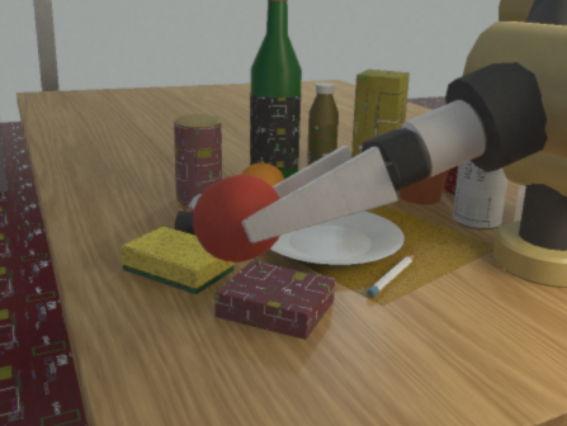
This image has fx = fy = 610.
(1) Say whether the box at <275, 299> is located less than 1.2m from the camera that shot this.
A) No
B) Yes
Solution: B
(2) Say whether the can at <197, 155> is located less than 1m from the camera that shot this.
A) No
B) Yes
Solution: B
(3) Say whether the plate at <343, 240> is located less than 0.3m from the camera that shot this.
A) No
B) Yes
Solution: A
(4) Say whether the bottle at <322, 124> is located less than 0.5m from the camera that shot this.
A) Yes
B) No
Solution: B
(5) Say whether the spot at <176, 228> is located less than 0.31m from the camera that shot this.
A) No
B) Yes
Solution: A
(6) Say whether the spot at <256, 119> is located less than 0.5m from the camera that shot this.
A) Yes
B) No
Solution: B
